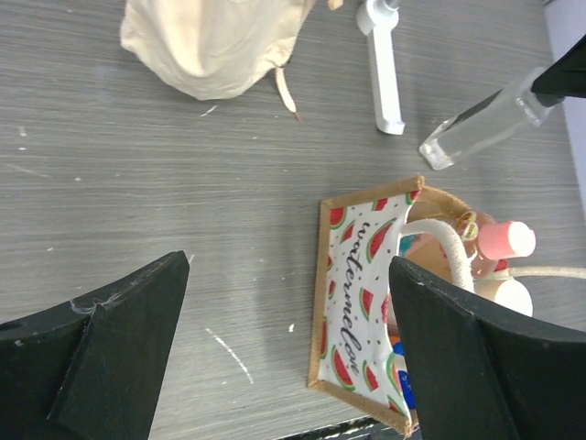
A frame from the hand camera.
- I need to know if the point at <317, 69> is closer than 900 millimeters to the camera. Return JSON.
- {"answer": true}
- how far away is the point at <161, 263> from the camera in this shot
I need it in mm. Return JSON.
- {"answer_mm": 127}
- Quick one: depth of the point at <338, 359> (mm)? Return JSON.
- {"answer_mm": 368}
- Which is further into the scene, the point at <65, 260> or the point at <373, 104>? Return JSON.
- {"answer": "point at <373, 104>"}
